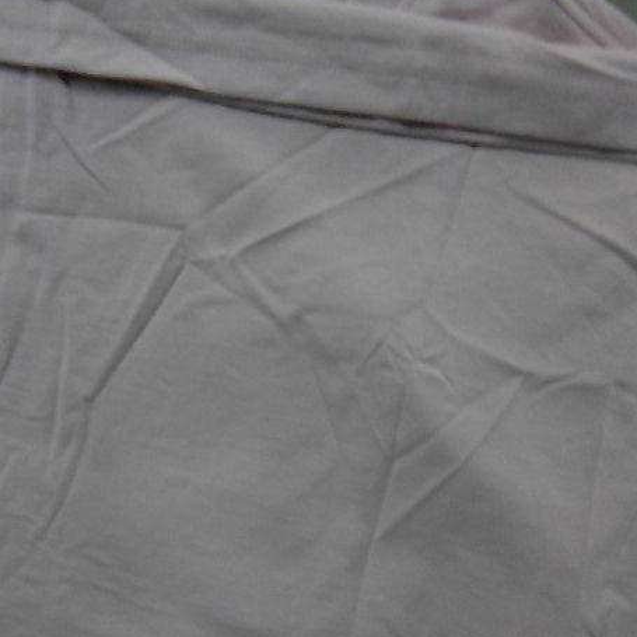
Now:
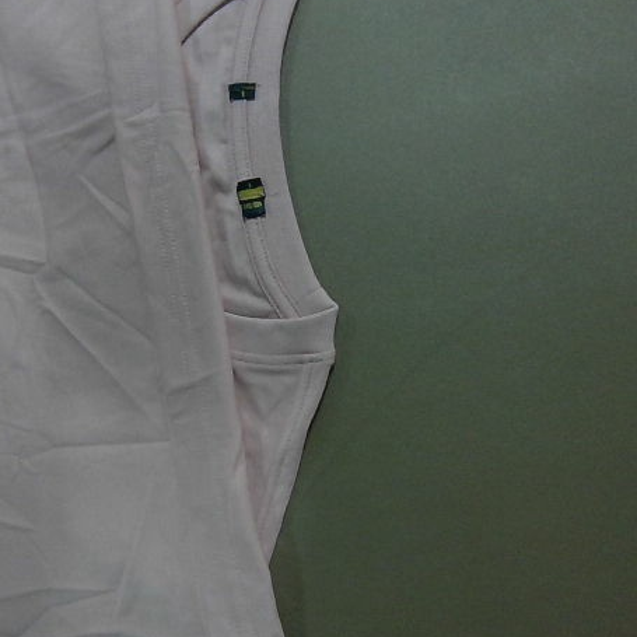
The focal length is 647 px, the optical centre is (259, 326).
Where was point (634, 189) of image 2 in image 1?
out of view
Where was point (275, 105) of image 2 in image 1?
out of view
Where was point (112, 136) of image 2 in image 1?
out of view
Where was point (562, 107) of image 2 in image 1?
out of view
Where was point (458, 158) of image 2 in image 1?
out of view
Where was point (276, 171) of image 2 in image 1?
out of view
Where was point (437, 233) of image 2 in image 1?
out of view
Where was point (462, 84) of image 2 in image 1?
out of view
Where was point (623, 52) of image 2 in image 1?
out of view
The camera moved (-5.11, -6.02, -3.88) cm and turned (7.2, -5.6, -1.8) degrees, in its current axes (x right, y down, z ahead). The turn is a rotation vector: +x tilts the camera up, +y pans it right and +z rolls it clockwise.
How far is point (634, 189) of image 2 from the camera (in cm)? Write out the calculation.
Match in image 1: out of view, so can't triangulate
Depth by eye ≈ 26.1 cm
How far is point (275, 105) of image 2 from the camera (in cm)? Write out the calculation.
Match in image 1: out of view, so can't triangulate
Depth by eye ≈ 29.6 cm
